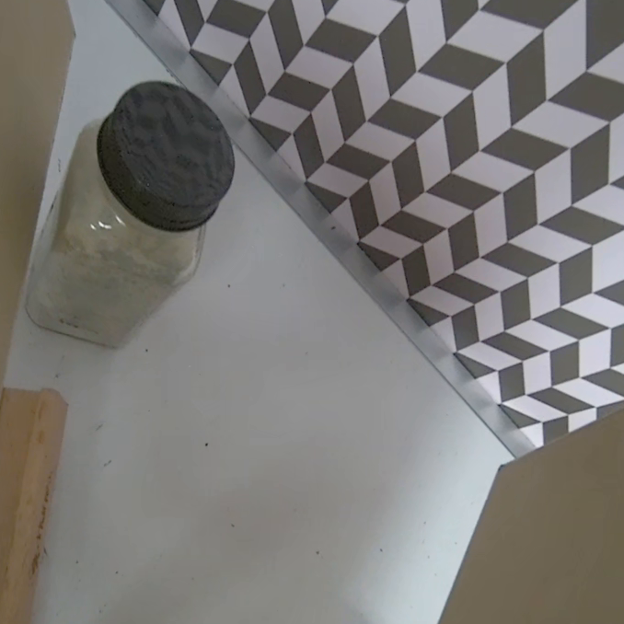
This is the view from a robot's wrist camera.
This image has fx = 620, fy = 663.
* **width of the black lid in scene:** 48 mm.
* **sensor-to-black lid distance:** 218 mm.
